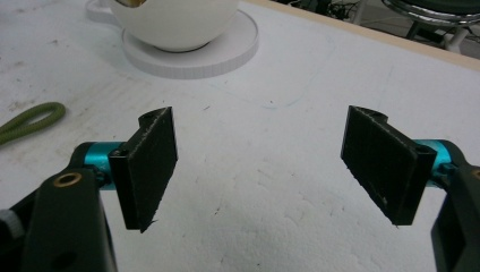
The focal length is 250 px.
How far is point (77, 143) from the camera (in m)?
0.201
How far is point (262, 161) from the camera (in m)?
0.193
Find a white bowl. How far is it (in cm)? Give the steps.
Pixel: (176, 25)
Opposite edges: (121, 26), (228, 26)
Size in the image = 228 - 121 = 107 px
Physical size: about 10.6 cm
Distance = focal length * physical size / size in the image = 250 * 10.6 / 107 = 24.8 cm
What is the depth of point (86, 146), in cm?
8.5
